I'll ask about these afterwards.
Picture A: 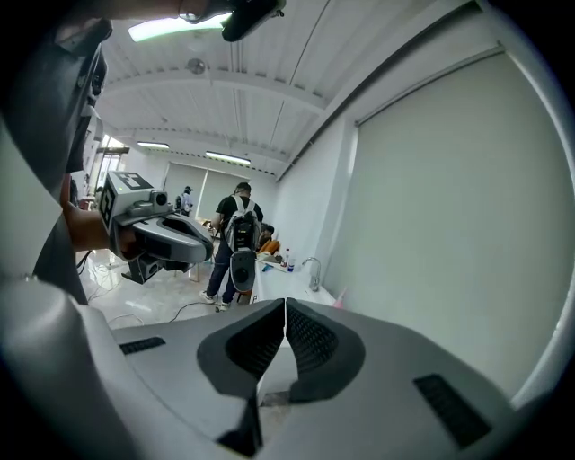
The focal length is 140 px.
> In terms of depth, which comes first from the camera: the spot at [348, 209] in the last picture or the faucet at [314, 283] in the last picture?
The faucet at [314, 283] in the last picture
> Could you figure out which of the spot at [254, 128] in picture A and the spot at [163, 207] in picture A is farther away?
The spot at [254, 128] in picture A
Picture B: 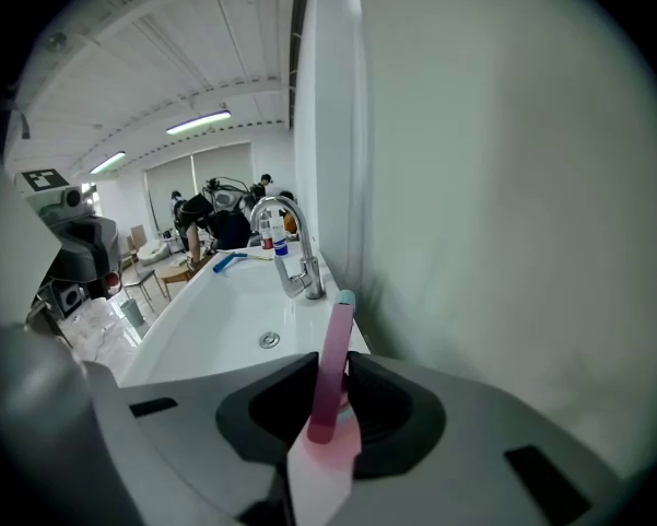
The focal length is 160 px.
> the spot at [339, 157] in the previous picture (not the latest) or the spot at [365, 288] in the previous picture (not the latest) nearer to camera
The spot at [365, 288] in the previous picture (not the latest)
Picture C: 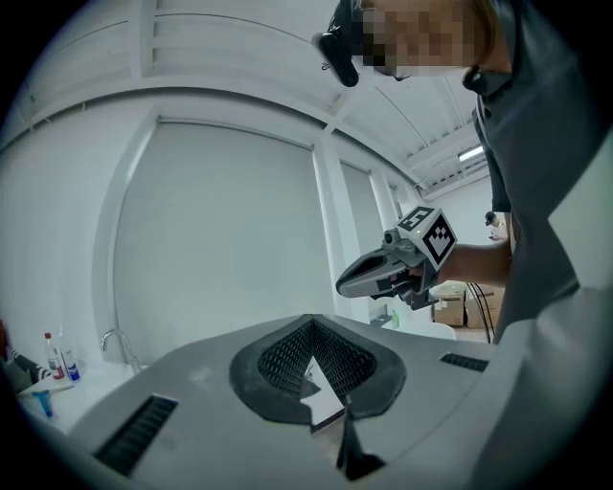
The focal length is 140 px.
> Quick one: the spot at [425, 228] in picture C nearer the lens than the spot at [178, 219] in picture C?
Yep
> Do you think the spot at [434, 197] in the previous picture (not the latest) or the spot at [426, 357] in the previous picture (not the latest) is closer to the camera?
The spot at [434, 197] in the previous picture (not the latest)
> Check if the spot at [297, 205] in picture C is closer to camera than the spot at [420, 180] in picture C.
Yep
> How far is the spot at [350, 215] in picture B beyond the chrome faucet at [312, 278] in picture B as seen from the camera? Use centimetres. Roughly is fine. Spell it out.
Twenty-five centimetres
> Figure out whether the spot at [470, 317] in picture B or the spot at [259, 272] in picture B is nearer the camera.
The spot at [470, 317] in picture B
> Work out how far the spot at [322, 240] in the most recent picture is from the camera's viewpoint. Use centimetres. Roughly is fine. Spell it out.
One hundred twenty-four centimetres
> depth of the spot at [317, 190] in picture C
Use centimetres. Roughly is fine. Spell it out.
One hundred thirty-four centimetres
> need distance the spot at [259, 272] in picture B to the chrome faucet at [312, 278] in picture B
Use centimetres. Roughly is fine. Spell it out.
Thirty-two centimetres
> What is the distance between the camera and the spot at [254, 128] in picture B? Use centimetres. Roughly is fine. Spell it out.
Three hundred seventeen centimetres
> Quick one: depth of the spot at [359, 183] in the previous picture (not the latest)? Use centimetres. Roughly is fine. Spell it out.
Sixty-two centimetres
